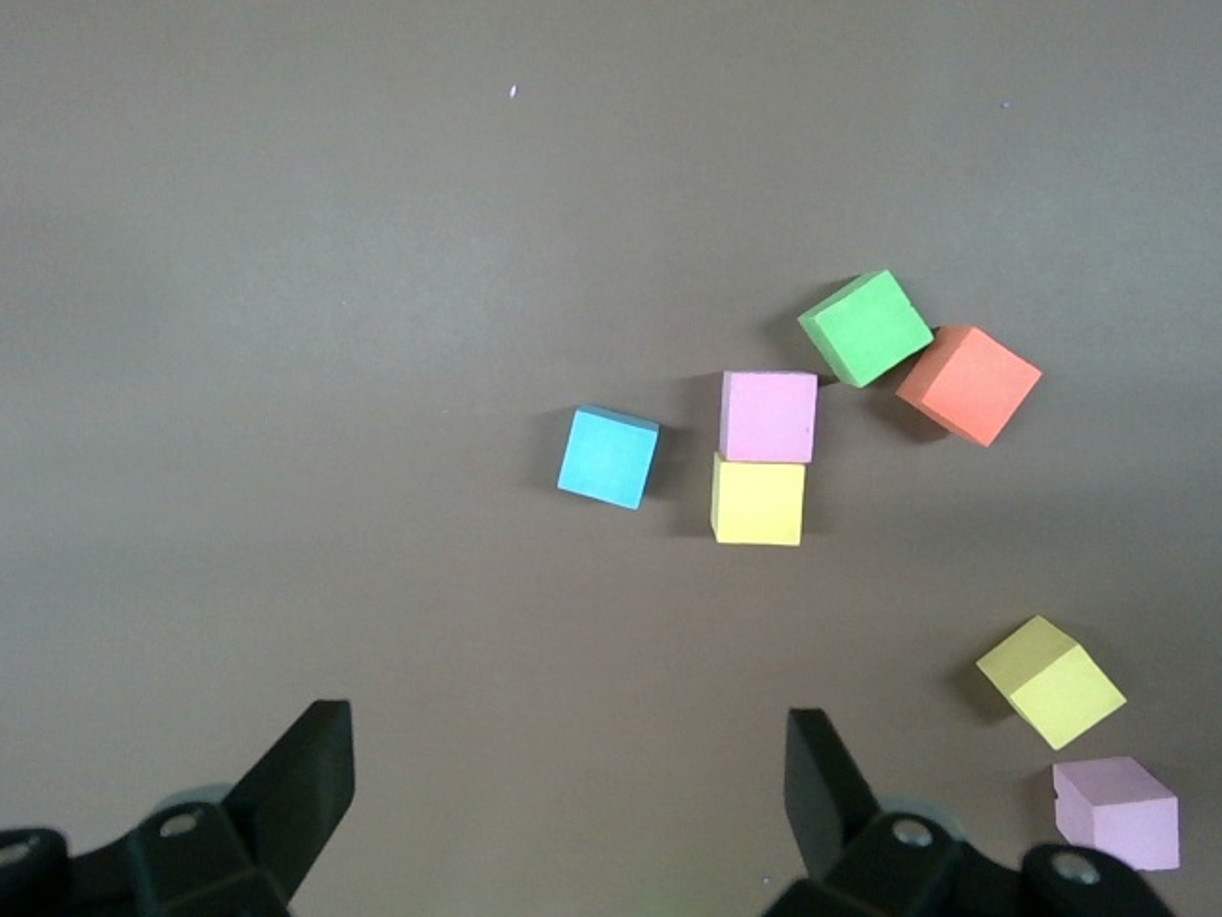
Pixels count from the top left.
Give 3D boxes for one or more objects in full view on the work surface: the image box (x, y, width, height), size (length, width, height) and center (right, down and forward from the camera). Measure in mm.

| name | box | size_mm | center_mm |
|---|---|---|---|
| orange cube | [897, 327, 146, 120] | [70, 66, 59] | [253, -55, 538] |
| yellow cube | [978, 617, 149, 132] | [71, 66, 58] | [337, 170, 570] |

